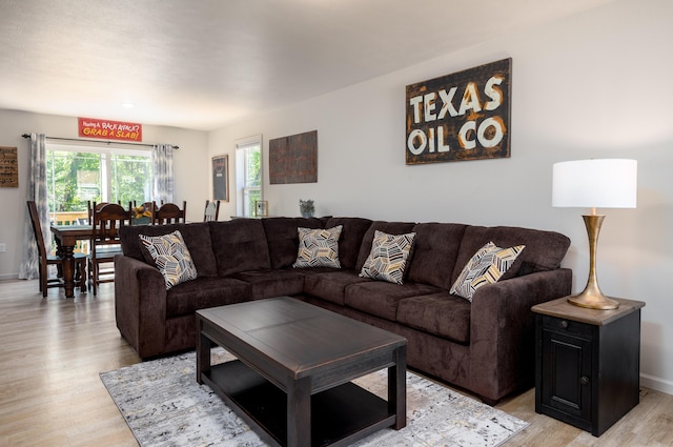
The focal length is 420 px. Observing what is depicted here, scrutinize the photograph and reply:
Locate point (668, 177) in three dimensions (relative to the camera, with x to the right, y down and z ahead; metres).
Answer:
(1.94, -0.27, 2.45)

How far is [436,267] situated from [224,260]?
74.3 inches

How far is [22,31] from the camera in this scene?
3016 mm

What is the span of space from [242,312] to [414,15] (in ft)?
7.34

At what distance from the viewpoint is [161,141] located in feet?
23.7

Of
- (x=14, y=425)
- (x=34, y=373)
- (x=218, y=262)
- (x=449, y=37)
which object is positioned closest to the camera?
(x=14, y=425)

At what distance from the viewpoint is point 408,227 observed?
3564 mm

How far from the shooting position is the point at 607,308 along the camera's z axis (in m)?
2.16

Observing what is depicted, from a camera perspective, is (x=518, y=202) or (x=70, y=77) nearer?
(x=518, y=202)

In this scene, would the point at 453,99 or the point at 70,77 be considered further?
the point at 70,77

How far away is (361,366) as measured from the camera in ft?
6.08

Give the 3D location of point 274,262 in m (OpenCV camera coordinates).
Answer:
(-0.60, 0.38, 4.08)

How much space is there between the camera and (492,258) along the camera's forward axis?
103 inches

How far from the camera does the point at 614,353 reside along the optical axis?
210 cm

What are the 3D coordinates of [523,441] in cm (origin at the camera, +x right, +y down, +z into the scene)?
(87, 101, 196)

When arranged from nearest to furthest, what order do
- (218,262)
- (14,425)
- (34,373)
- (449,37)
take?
(14,425) → (34,373) → (449,37) → (218,262)

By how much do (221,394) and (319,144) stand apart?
3504 mm

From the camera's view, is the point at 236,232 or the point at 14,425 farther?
the point at 236,232

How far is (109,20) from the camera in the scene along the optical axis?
2.84m

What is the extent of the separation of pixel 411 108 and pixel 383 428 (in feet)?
9.28

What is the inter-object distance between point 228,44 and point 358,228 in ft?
6.44

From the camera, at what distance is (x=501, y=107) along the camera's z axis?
3.21 m

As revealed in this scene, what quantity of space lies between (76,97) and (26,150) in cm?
171
